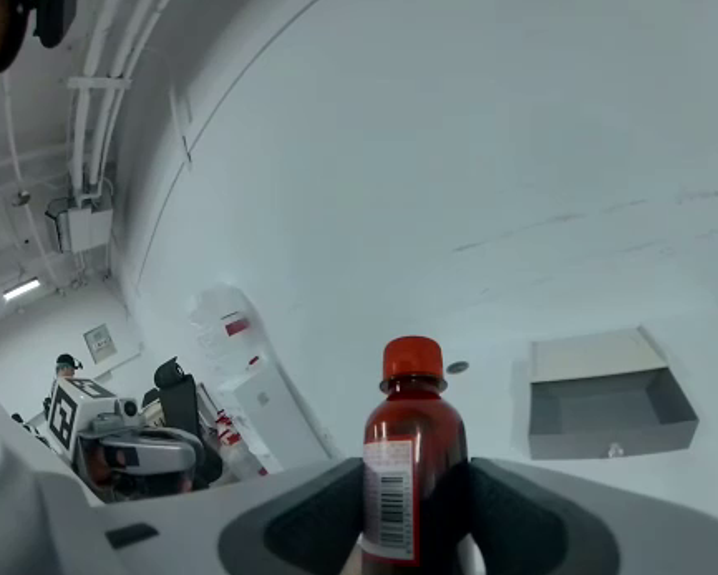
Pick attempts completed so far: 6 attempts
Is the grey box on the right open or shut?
Open
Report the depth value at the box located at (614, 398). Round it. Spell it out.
twenty-two centimetres
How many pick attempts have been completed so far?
6 attempts
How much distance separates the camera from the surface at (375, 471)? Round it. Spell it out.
eight centimetres
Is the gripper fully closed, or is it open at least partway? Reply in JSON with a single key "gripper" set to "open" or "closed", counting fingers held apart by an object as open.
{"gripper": "open"}
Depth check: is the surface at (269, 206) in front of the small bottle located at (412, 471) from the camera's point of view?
no
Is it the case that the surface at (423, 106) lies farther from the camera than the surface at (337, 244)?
no
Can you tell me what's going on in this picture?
A gripper with dark fingertips is holding a capped bottle near a white surface, with an empty grey box off to one side and a cluttered room with a person in the background.
